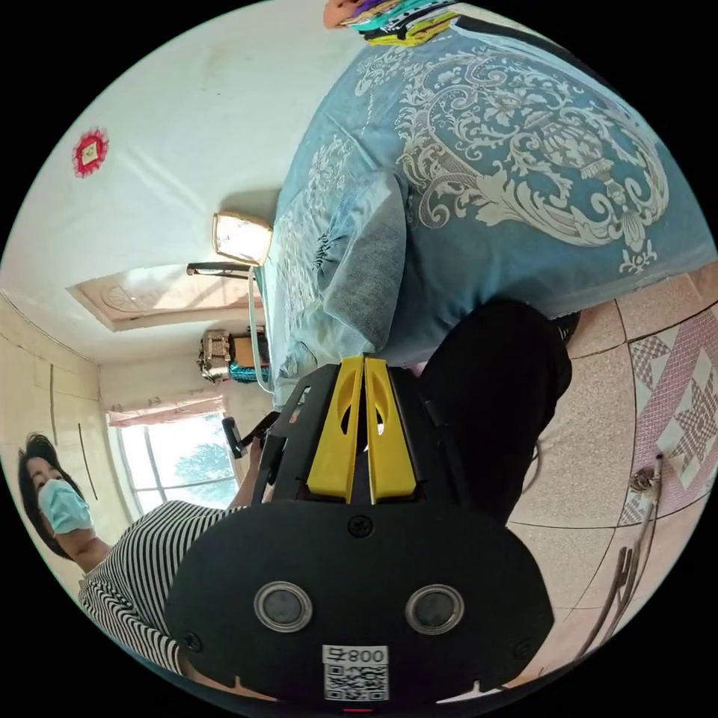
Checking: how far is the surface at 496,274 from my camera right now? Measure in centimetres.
It's about 17.2 centimetres away.
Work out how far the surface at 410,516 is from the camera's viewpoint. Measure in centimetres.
4.7 centimetres, roughly.
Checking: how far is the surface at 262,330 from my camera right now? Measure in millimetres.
Around 2472 millimetres.
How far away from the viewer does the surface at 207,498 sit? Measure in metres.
About 2.509 metres from the camera.
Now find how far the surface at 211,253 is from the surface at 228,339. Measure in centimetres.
The distance is about 144.7 centimetres.
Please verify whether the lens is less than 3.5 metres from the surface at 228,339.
yes
